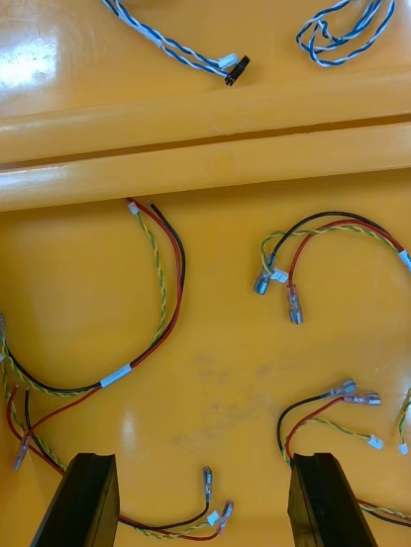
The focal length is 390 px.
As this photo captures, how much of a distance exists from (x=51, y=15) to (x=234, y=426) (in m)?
0.244

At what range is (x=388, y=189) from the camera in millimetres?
197

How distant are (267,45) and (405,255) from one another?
0.125 m

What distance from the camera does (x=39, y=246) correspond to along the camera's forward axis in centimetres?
21.7

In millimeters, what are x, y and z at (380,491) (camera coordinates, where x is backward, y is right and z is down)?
(-254, 116, 144)

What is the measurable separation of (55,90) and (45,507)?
0.276 metres

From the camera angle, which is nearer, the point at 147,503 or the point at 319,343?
the point at 319,343

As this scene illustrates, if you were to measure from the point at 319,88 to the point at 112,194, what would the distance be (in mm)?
80

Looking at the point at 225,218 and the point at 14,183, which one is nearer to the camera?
the point at 14,183

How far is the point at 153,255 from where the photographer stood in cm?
21.5

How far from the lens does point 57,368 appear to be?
0.239 m

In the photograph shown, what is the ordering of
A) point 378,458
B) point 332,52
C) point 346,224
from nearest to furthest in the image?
point 332,52 → point 346,224 → point 378,458

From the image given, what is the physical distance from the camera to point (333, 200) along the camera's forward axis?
0.658ft

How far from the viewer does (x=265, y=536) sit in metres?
0.271

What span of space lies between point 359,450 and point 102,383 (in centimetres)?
16.6

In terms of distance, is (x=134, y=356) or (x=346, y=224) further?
(x=134, y=356)

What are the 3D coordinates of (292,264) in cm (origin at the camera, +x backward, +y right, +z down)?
(-21.1, 4.7, -0.5)

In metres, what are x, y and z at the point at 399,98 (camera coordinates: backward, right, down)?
(-0.129, 0.065, -0.058)

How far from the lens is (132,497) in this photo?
26.8 centimetres

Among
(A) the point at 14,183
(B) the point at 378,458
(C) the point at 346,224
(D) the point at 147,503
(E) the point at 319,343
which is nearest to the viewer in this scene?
(A) the point at 14,183

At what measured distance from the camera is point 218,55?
183 mm

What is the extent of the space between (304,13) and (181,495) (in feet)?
0.954

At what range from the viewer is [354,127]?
0.436ft
